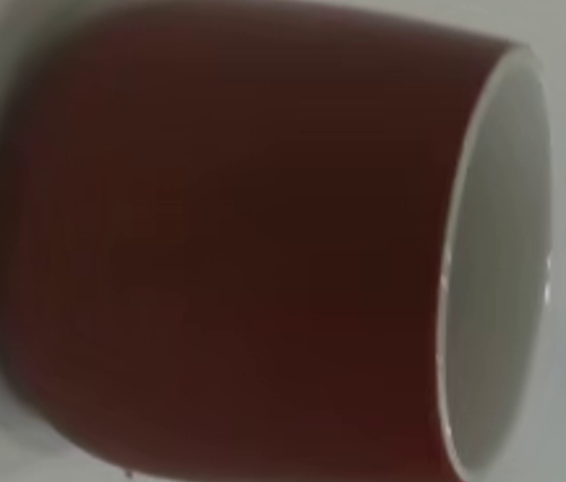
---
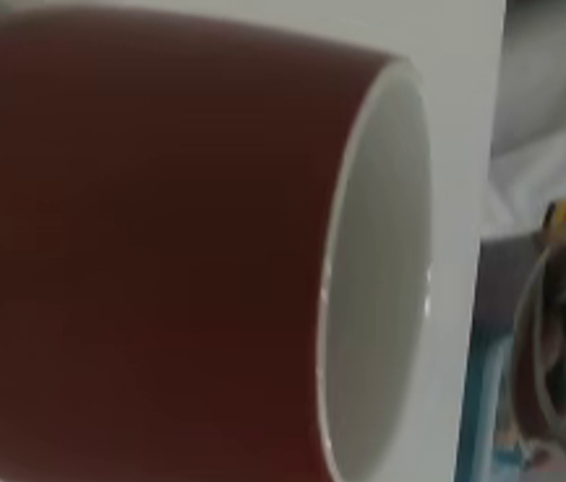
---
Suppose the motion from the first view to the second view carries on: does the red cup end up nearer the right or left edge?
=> left
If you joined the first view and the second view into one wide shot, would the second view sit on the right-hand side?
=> yes
